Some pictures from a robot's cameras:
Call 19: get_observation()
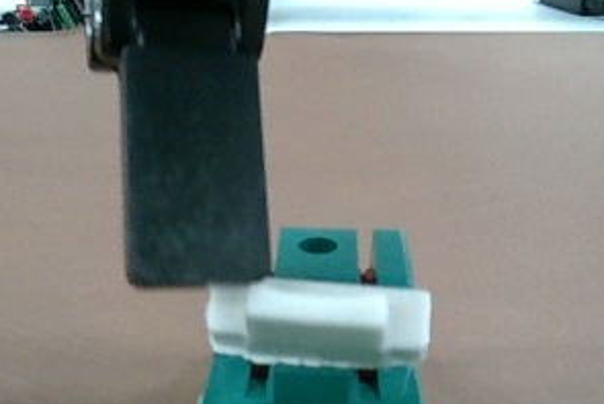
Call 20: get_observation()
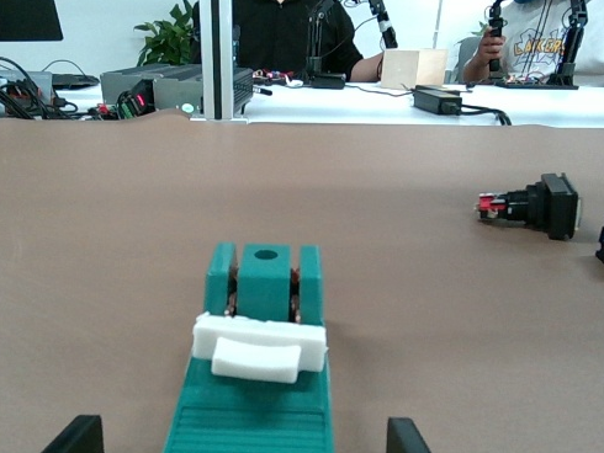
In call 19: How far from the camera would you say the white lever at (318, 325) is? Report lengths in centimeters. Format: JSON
{"estimate_cm": 12.7}
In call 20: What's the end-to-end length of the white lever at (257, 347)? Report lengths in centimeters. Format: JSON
{"estimate_cm": 3.8}
